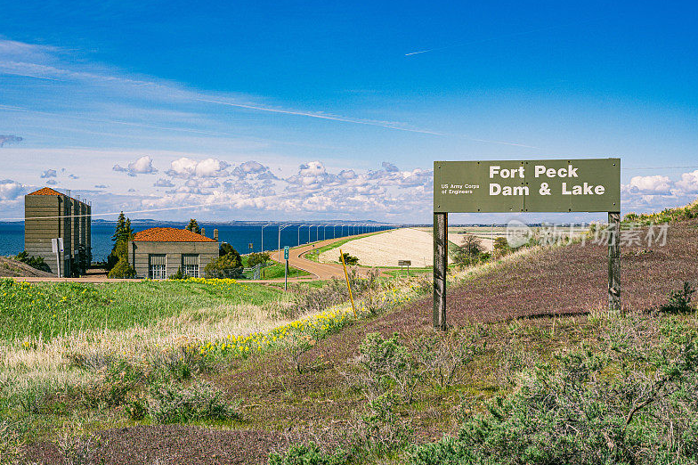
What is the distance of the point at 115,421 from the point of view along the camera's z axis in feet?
20.5

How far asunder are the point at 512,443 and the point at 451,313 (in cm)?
687

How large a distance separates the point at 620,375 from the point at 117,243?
204 ft

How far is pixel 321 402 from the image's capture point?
6.49 m

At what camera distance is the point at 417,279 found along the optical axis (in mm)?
17707

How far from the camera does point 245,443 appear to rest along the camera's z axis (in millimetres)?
4710

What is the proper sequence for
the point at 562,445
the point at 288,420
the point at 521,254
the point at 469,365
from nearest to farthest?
the point at 562,445
the point at 288,420
the point at 469,365
the point at 521,254

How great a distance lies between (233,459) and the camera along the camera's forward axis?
14.3ft

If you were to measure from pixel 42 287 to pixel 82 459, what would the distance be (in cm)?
1857

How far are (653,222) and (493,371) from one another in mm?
22496

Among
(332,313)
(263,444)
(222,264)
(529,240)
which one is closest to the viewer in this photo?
(263,444)

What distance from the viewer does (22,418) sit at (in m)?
6.46

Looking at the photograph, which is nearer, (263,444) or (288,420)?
(263,444)

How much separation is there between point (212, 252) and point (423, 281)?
41.0 m

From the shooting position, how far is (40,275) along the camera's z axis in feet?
117

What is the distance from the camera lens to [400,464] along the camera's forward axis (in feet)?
12.2

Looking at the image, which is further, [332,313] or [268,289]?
[268,289]

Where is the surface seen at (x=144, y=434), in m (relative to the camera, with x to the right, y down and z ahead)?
(-1.99, 1.96, 4.95)

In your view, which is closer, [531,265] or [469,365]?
[469,365]

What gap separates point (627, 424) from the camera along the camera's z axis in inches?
153

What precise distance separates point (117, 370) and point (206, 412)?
281 cm

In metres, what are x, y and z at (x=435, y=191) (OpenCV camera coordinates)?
(1.67, -0.79, 9.80)

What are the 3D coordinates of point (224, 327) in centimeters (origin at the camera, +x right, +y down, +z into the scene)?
(-378, 289, 1551)
